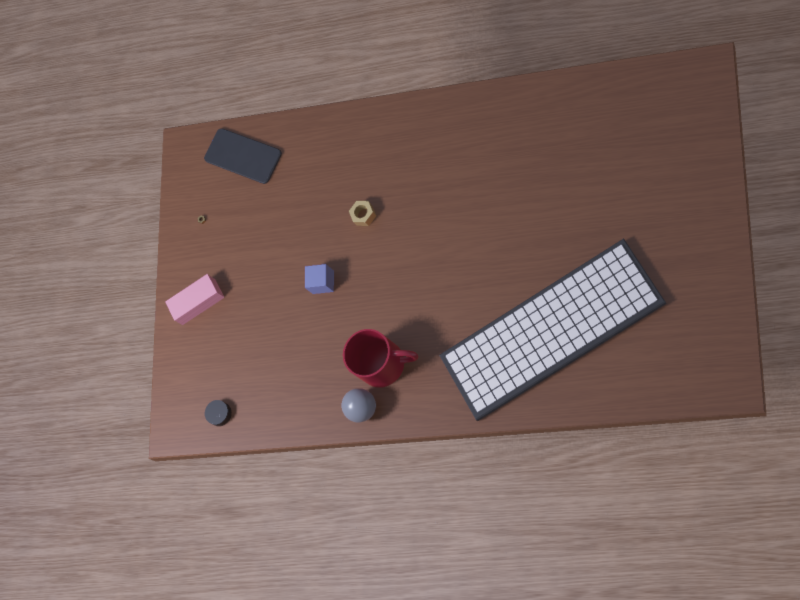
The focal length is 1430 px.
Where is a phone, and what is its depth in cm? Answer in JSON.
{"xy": [243, 156], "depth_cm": 260.6}
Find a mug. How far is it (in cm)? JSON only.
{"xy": [375, 358], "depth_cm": 241.5}
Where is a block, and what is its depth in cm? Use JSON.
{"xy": [319, 279], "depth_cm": 245.2}
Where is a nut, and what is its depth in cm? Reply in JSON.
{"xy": [358, 208], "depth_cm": 249.7}
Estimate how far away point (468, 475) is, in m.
3.283
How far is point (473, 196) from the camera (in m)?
2.446
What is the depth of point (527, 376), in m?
2.307
